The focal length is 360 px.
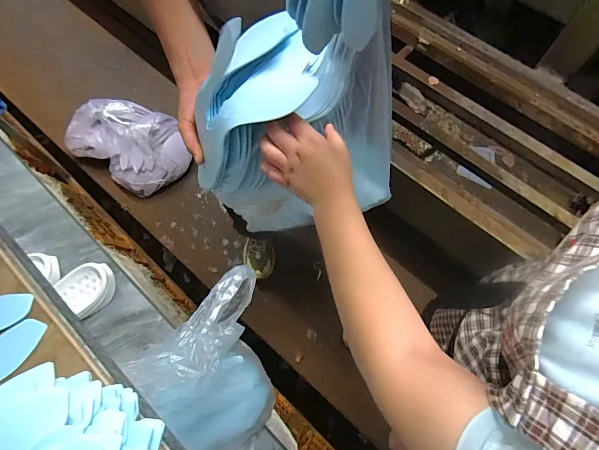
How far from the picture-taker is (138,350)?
2.286 feet

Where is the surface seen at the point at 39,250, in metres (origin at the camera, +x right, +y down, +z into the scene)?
(-0.560, 0.055, 0.778)

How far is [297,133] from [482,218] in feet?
2.290

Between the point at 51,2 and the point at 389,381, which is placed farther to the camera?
the point at 51,2

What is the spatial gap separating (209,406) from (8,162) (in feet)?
2.532

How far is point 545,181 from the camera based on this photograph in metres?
1.250

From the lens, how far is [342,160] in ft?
1.407

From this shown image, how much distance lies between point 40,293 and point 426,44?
4.212 feet

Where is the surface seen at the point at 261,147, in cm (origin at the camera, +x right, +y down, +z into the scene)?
(-4.7, -9.6, 44.6)

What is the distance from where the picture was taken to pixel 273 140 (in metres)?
0.439

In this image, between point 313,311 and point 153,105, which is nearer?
point 313,311

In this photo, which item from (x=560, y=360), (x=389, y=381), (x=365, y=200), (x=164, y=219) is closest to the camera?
(x=560, y=360)

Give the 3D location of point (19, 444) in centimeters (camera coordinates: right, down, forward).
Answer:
(-15.4, 12.1, 19.9)

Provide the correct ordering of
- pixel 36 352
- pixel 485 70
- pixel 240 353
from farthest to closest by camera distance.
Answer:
pixel 485 70, pixel 240 353, pixel 36 352

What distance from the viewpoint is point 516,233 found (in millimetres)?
905

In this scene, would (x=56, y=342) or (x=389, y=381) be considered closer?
(x=389, y=381)

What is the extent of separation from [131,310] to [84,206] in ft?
3.331

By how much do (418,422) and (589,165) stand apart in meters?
1.154

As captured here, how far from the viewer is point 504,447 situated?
188mm

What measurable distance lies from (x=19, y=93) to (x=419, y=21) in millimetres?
1835

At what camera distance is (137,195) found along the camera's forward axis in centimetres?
148.0

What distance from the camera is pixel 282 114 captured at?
0.415 m

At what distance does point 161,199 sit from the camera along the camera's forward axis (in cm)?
147.7
